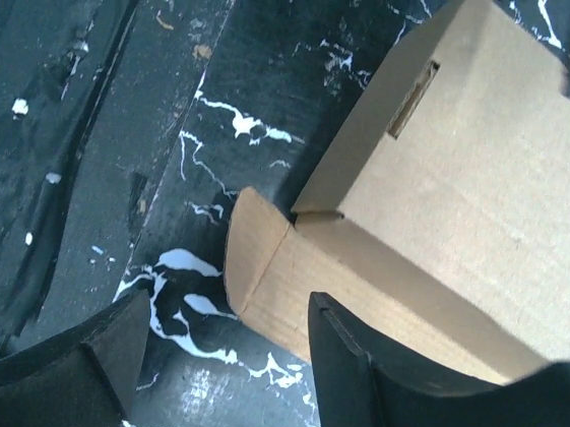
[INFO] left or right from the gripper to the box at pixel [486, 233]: right
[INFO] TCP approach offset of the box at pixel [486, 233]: 1.8 cm
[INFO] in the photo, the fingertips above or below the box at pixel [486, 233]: below
